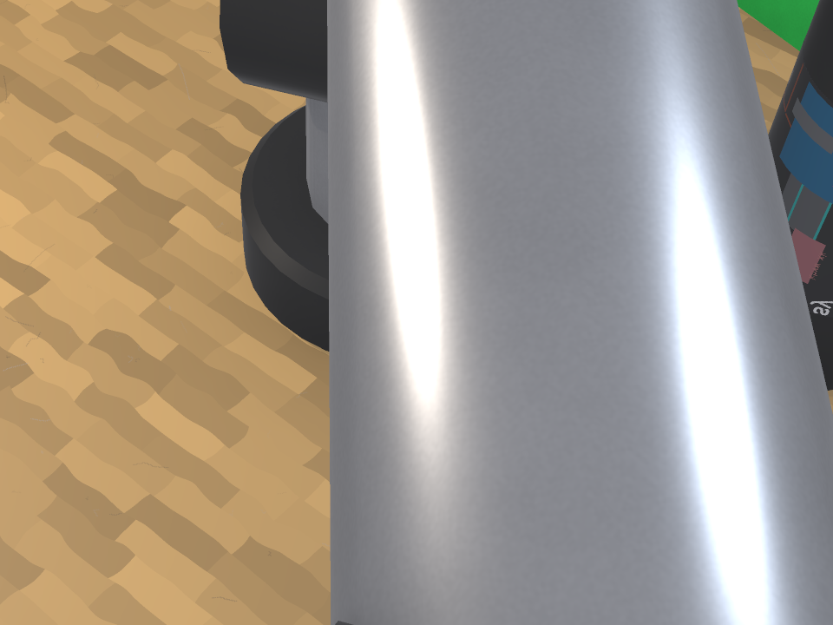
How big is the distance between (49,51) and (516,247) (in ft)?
1.359

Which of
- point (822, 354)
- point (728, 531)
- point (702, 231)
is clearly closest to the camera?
point (728, 531)

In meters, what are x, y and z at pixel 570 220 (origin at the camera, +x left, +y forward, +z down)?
(-0.017, 0.143, -0.010)

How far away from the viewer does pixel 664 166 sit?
148mm

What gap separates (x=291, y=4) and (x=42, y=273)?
15.8cm

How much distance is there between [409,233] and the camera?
152 mm

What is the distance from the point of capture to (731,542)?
0.124m

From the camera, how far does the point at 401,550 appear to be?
13.4 cm

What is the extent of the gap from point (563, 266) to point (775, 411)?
2.8 centimetres

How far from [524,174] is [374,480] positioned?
39 millimetres

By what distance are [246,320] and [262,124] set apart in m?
0.097

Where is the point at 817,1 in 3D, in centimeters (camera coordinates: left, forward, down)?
(-16.5, 52.3, -12.8)

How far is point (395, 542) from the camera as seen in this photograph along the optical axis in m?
0.135

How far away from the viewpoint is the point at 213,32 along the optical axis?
52.6cm

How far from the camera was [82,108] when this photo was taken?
1.617 ft

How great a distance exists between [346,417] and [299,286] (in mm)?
254

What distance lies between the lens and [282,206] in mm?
419

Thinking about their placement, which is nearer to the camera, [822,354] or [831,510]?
[831,510]

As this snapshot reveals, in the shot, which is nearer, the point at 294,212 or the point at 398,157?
the point at 398,157

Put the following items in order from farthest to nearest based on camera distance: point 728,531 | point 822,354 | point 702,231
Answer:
1. point 822,354
2. point 702,231
3. point 728,531

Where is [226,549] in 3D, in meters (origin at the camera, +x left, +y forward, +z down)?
(0.056, 0.378, 0.070)

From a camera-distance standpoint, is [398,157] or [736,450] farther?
[398,157]

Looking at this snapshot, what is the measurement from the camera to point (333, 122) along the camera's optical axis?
0.597 feet
